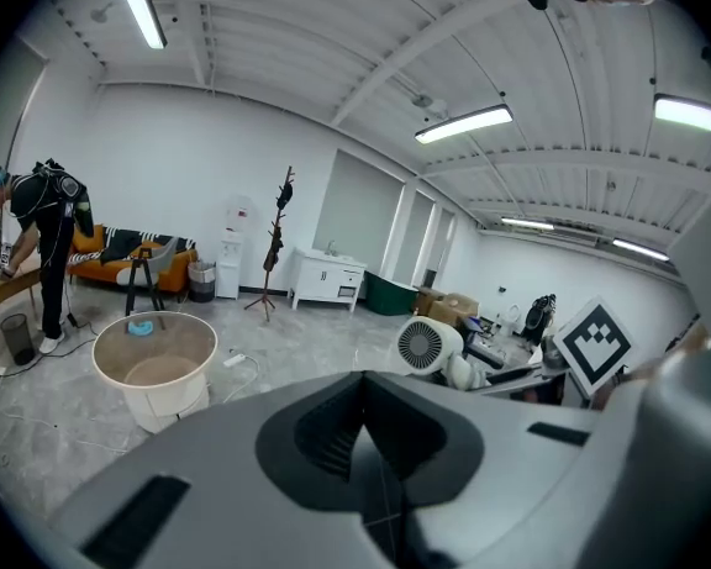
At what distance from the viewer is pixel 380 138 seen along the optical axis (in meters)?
2.458

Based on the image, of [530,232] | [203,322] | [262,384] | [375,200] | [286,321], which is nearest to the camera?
[203,322]

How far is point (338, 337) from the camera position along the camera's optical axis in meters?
2.029

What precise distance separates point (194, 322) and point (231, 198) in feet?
5.498

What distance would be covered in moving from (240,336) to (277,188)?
6.324 ft

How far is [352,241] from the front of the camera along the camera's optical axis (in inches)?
121.49

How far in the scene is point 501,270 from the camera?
4.194 m

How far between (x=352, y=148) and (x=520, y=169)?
259.5 centimetres

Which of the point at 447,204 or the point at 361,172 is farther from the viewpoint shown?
the point at 447,204

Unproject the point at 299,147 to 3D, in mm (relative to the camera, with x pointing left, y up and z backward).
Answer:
(799, 1922, -2211)

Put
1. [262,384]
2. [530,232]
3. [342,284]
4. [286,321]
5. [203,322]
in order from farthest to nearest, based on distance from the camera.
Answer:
1. [530,232]
2. [342,284]
3. [286,321]
4. [262,384]
5. [203,322]

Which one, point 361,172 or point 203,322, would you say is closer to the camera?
point 203,322

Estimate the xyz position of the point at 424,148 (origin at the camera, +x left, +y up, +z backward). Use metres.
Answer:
(-1.067, 2.149, -2.439)

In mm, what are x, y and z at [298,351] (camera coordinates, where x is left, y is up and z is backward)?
(520, -603, -1597)

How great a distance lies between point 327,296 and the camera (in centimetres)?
260.2

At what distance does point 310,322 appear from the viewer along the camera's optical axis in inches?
85.76

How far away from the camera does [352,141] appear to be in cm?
251.9

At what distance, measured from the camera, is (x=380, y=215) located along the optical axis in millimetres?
3206

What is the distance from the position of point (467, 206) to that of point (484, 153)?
2.283 metres

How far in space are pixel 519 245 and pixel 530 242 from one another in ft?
0.973

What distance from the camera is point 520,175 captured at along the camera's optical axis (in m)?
2.036

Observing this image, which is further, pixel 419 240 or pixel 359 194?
pixel 419 240

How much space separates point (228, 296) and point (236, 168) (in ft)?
5.403
